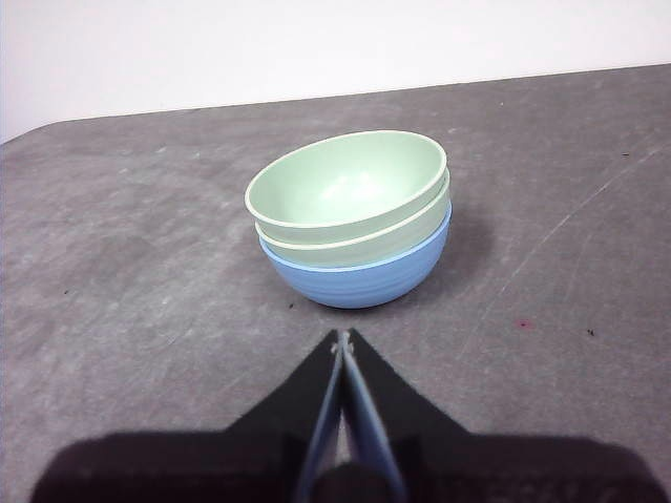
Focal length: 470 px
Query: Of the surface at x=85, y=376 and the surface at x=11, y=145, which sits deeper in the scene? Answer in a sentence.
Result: The surface at x=11, y=145 is more distant.
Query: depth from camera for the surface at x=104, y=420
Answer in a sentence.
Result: The depth is 289mm.
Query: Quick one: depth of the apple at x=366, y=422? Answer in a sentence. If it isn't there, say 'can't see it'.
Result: can't see it
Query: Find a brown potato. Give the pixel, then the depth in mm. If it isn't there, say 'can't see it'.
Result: can't see it
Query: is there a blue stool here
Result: No.
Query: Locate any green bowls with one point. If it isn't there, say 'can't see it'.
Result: x=348, y=188
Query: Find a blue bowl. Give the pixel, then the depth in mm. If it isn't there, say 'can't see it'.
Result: x=361, y=275, 282mm
